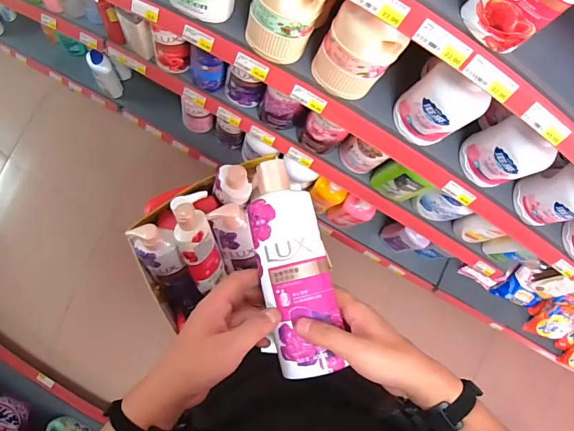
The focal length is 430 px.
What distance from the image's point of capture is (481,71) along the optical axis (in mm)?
418

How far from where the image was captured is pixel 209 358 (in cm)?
35.9

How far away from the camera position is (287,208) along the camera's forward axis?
41.3 centimetres

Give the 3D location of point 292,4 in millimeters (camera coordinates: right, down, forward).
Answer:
(1, -282, 529)

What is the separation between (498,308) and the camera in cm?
142.6

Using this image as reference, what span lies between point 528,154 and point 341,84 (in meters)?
0.31

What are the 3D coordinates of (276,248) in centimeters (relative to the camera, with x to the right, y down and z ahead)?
(-1.0, 3.1, 40.5)

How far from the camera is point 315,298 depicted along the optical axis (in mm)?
397

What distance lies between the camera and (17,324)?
1373 millimetres

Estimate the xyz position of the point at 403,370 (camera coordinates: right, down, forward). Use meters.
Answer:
(0.103, 0.140, 0.360)

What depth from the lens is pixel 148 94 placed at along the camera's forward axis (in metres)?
1.24

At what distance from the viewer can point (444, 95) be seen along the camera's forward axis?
568 millimetres

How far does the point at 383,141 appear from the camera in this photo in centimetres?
72.9
